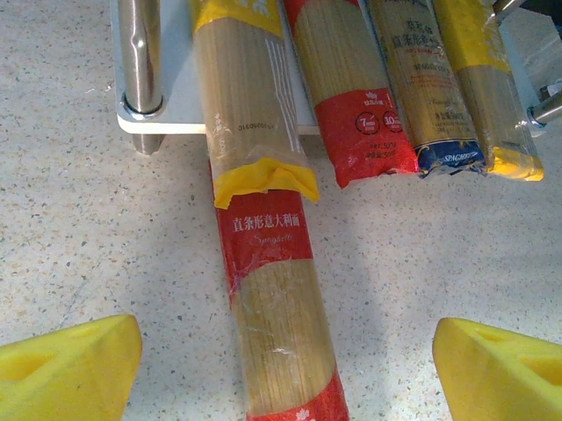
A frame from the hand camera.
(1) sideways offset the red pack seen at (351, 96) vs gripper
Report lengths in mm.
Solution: right 53 mm
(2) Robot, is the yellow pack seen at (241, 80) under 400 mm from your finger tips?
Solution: yep
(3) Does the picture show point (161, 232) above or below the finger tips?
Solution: above
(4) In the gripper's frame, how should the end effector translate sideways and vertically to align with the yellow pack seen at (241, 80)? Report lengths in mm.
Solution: left 34 mm, then up 44 mm
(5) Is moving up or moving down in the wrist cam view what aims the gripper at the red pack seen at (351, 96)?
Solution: up
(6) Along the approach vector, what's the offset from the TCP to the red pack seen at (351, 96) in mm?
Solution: 228 mm
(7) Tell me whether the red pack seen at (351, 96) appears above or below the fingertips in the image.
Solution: above
